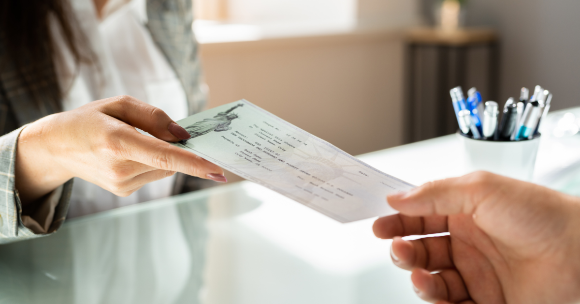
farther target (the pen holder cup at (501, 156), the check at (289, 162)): The pen holder cup.
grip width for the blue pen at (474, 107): 0.5 inches.
